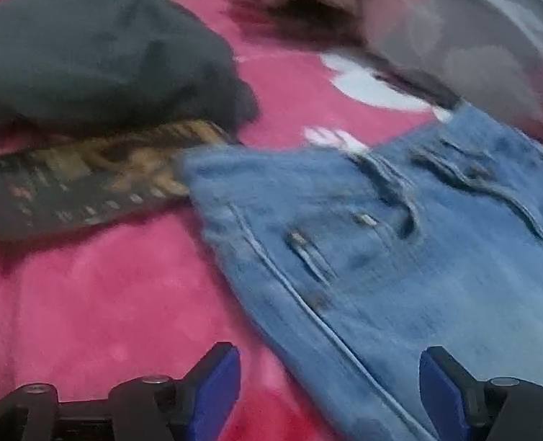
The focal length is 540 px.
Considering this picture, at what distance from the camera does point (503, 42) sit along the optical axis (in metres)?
0.469

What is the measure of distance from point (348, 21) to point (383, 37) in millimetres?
48

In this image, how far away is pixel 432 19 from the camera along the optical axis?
51.1 centimetres

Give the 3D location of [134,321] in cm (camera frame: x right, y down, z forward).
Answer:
(-5.7, 4.1, 21.3)

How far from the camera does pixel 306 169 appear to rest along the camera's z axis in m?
0.293

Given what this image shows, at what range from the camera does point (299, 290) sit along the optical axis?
22.3 centimetres

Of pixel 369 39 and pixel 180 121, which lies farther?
pixel 369 39

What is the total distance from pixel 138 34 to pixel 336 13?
29.7cm

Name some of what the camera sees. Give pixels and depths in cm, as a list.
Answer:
- jeans [508, 261]: 26.9 cm

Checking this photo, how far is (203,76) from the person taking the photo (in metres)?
0.339

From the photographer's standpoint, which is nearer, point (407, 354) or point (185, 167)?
point (407, 354)

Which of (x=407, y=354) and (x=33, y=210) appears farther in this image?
(x=33, y=210)

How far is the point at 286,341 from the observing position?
20.1cm

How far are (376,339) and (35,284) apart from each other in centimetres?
14.6

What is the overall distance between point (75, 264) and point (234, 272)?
72 mm

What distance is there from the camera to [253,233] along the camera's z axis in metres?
0.243

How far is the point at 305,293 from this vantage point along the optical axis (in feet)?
0.733

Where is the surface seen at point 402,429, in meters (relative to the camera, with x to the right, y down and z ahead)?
(0.045, 0.073, 0.175)
